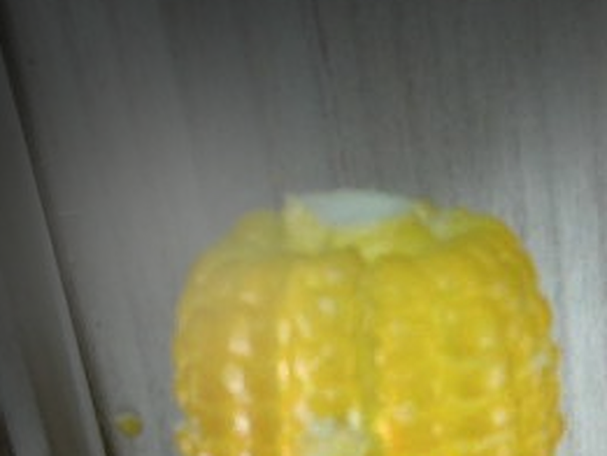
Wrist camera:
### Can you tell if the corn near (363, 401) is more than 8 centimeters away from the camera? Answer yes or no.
Yes.

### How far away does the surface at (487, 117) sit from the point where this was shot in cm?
20.3 centimeters.

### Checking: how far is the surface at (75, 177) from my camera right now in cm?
19.8 centimeters.

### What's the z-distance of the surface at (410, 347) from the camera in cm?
12.5 centimeters.

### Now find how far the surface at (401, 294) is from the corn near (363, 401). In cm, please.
1.3 centimeters.

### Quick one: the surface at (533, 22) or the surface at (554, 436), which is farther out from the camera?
The surface at (533, 22).

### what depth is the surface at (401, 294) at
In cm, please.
12.7 centimeters.

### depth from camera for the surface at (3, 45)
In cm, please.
18.9 centimeters.

